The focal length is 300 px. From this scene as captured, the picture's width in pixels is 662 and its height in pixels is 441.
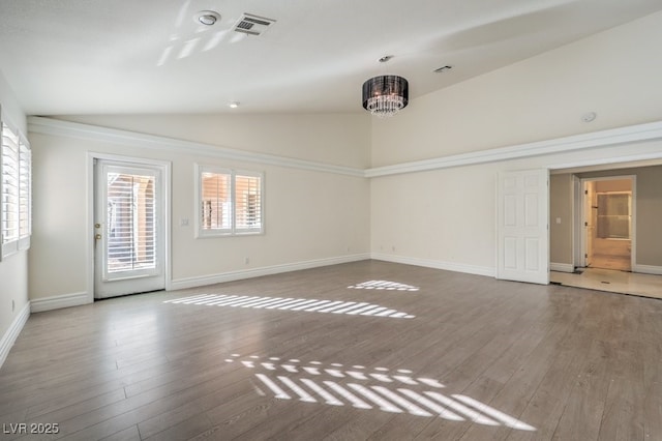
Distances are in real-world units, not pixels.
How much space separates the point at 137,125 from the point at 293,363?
4.60 metres

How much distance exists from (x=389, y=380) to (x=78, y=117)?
540 cm

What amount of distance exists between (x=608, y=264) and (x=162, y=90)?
1066 cm

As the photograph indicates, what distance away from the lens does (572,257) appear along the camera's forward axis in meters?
7.12

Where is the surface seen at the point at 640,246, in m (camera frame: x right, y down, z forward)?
(7.15, 0.61, 7.03)

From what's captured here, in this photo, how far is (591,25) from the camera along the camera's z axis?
15.9ft

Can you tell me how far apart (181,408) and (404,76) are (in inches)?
240

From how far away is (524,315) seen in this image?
399 cm

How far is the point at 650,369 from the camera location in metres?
2.58

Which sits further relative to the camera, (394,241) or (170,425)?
(394,241)

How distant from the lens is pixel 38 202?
412cm

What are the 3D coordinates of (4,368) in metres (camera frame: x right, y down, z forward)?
(-2.82, 1.27, 2.63)

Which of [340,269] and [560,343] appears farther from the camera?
[340,269]

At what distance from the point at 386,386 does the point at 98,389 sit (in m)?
2.17

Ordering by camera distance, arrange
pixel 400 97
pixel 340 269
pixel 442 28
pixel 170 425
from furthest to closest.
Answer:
pixel 340 269 → pixel 400 97 → pixel 442 28 → pixel 170 425

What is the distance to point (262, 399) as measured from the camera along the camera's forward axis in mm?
2172

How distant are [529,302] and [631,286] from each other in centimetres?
277

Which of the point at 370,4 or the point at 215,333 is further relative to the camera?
the point at 215,333

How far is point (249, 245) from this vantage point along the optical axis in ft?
20.8

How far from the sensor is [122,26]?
224cm

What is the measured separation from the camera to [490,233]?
6.55 metres

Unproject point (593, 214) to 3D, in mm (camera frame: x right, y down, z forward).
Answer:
(7983, -173, 9266)

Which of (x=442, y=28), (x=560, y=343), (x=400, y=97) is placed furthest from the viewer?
(x=400, y=97)
